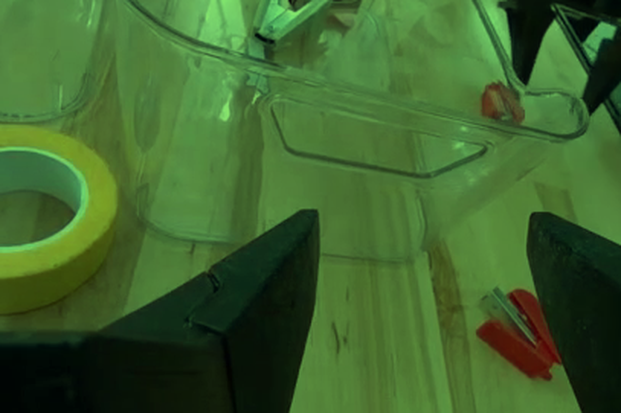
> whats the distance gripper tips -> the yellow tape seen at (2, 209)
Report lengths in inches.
6.8 inches
